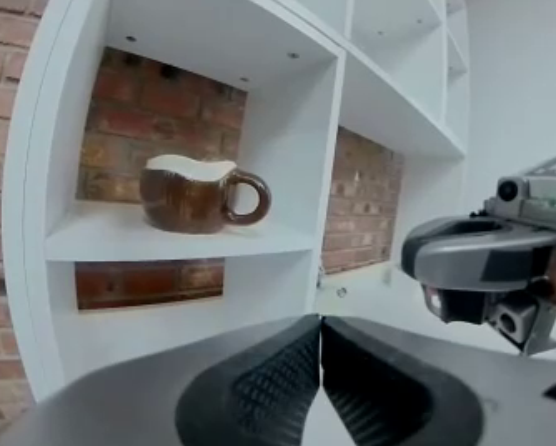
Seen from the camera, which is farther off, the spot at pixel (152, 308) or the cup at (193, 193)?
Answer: My answer is the spot at pixel (152, 308).
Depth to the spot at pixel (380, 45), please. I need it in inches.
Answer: About 24.4 in.
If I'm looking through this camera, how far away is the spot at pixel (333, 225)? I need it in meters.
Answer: Depth: 0.792 m.
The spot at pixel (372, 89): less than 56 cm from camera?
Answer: yes
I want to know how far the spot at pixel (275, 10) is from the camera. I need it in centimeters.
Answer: 20.4 cm from the camera.
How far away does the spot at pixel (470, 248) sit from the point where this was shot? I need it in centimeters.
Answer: The depth is 11.4 cm.
